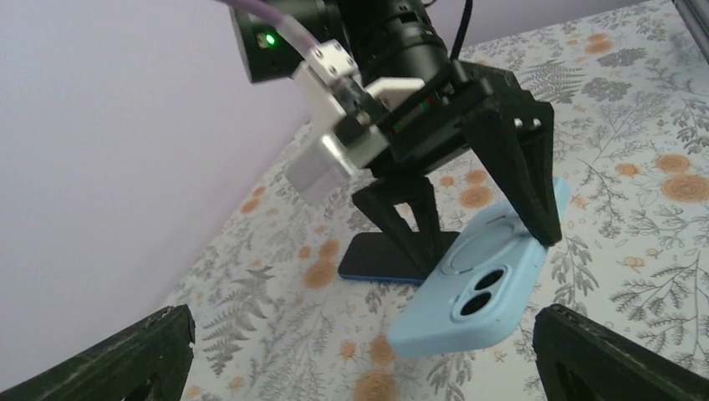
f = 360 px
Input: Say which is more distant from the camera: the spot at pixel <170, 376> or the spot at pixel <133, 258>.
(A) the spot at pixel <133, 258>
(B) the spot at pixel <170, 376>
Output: A
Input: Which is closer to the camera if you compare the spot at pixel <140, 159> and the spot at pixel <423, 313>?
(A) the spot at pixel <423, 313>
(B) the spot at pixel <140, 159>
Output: A
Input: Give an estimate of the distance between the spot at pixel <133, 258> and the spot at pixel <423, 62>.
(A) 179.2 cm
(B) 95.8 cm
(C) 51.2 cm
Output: C
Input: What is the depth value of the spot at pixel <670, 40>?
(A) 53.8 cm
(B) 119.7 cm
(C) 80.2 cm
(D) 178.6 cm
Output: A
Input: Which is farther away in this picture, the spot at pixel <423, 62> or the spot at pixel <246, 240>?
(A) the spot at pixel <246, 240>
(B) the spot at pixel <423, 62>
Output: A
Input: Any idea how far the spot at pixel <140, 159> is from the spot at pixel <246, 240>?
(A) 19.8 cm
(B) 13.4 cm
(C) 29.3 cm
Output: A
